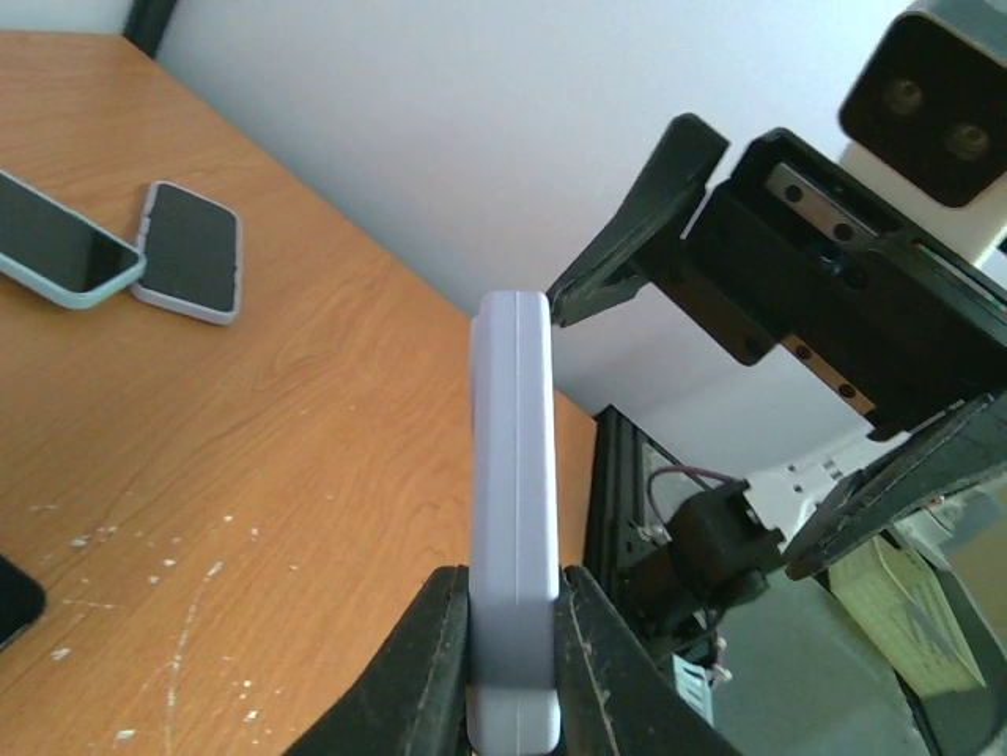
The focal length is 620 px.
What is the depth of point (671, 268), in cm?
23.2
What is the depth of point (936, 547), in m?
1.317
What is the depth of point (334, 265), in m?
0.637
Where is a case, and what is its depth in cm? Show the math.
Pixel: (513, 473)
Endpoints: (471, 523), (557, 523)
Span in pixels = 557 - 471 = 86 px
Physical span ≈ 1.2 cm
Distance from the camera = focal length · physical span / span in pixels = 620 · 1.2 / 86 = 8.7 cm
